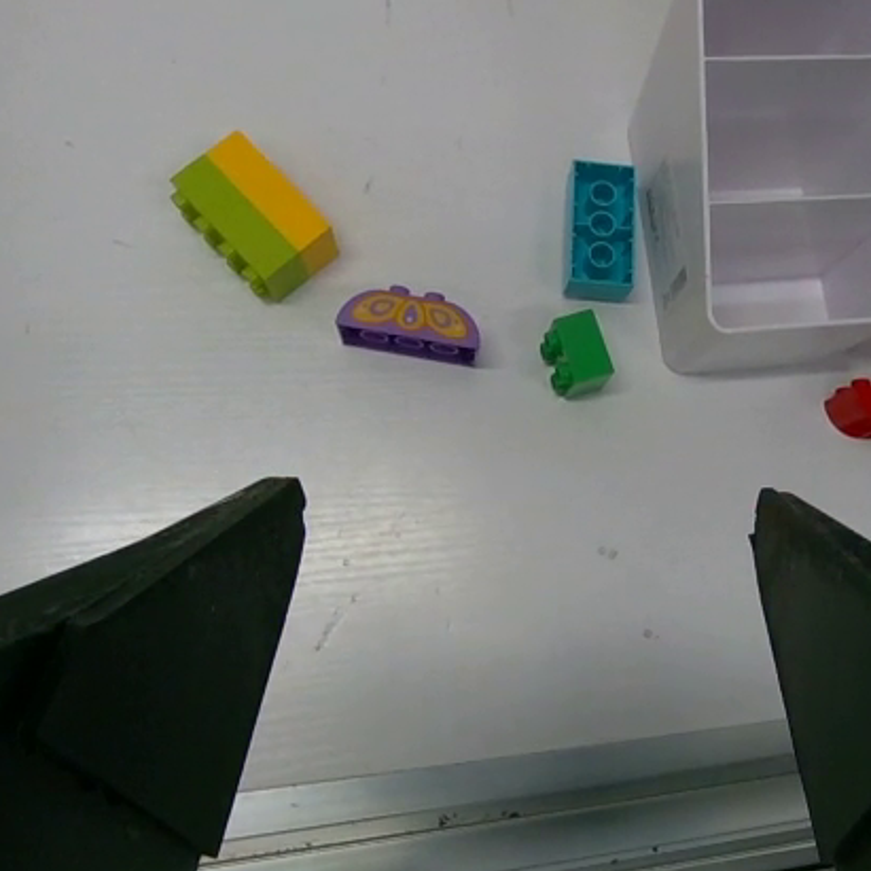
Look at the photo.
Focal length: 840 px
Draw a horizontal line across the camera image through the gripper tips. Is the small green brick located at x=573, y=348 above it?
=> Yes.
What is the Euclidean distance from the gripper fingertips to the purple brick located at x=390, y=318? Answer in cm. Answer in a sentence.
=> Distance from the claw tips to the purple brick located at x=390, y=318 is estimated at 23.0 cm.
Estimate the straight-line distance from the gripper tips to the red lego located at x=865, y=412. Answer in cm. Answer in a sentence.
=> The Euclidean distance from the gripper fingertips to the red lego located at x=865, y=412 is 28.1 cm.
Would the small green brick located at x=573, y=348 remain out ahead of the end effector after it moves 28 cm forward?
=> No.
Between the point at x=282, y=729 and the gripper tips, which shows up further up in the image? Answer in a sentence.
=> In the image, the gripper tips appear further up.
